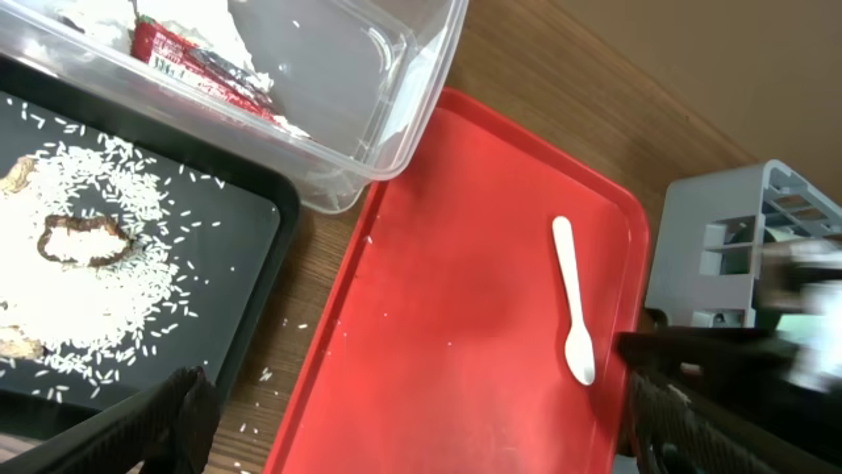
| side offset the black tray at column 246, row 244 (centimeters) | left 13 |
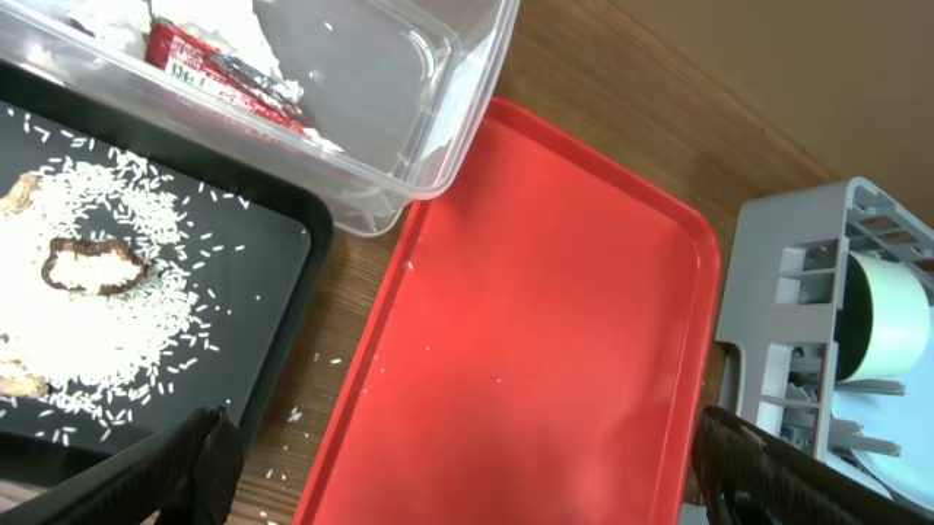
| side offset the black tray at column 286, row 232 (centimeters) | left 12 |
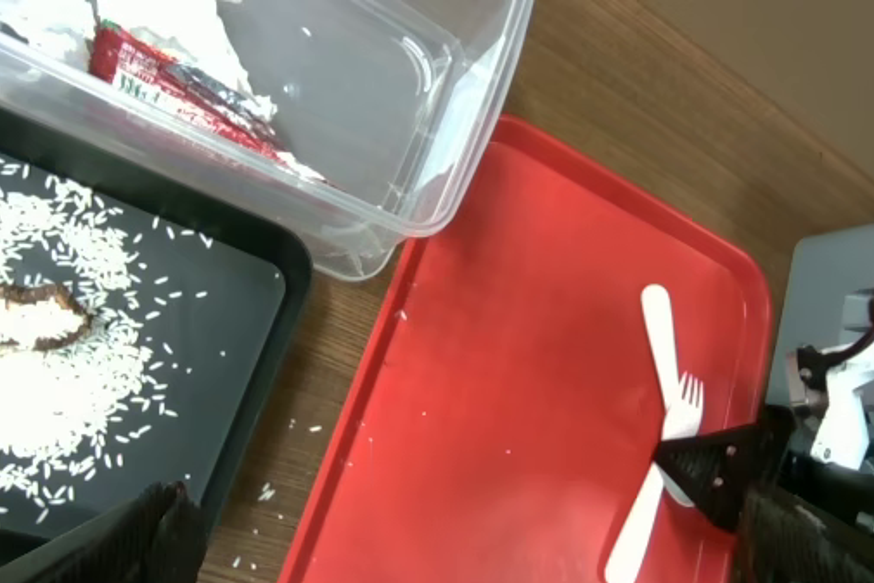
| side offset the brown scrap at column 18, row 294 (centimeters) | left 20 |
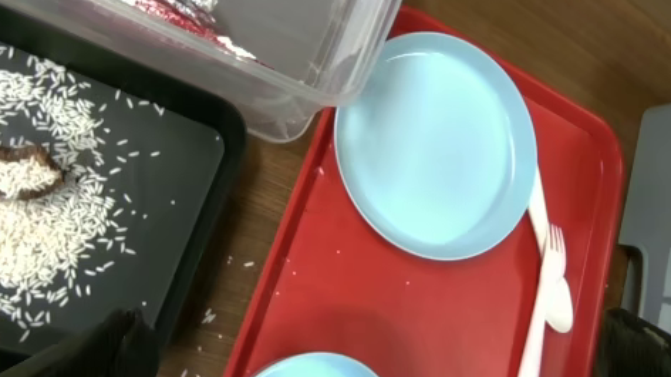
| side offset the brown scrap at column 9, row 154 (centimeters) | left 20 |
